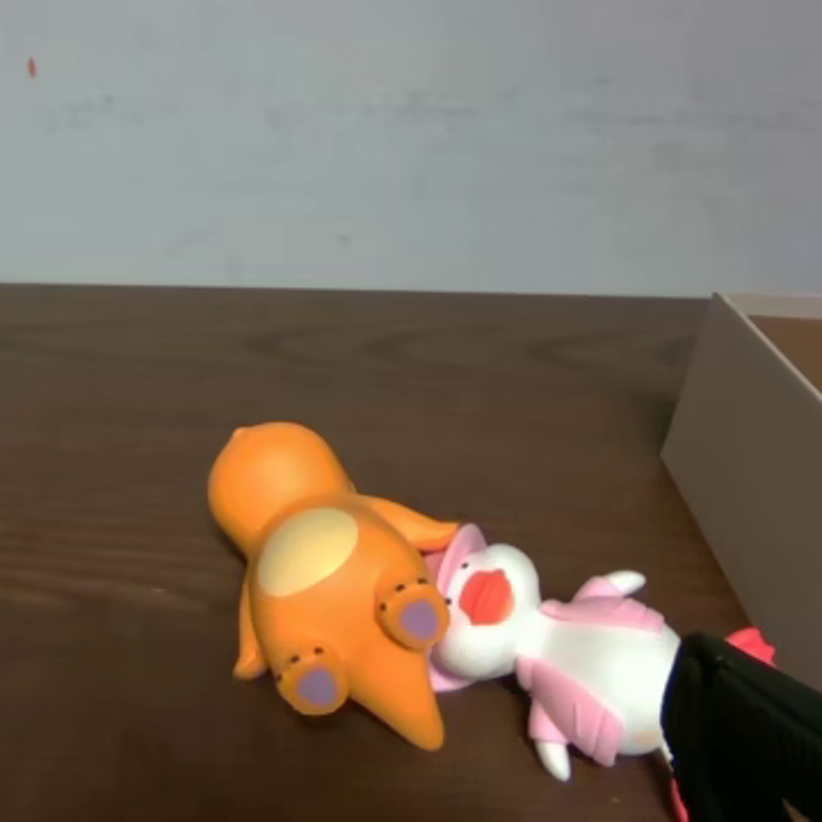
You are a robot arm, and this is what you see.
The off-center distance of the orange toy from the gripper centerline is 1.4 centimetres to the right.
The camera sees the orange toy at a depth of 24.5 centimetres.
